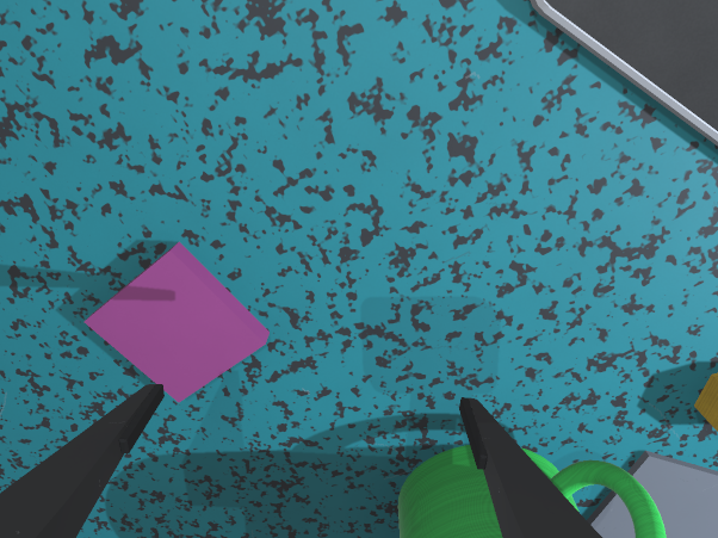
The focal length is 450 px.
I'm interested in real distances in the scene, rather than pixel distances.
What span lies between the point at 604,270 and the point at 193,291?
169mm

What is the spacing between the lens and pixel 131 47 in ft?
0.504

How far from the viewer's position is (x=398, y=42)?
0.152m

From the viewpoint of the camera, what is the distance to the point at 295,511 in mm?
258

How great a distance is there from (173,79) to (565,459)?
250 mm

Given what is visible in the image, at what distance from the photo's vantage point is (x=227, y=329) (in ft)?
0.636

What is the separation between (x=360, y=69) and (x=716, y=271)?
164mm

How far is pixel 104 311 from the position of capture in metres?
0.191

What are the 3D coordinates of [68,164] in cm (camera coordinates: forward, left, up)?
(17.2, 11.3, 4.1)

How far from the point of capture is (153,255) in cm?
18.9

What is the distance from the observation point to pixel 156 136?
0.548 ft

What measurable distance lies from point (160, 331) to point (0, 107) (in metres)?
0.103

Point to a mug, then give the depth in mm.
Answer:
(468,524), 197 mm

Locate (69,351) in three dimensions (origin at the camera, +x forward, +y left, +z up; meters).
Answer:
(0.212, 0.138, -0.039)

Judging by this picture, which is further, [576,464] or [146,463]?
[146,463]

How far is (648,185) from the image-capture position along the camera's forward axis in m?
0.171

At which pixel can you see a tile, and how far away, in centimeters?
(178, 325), 19.3 centimeters
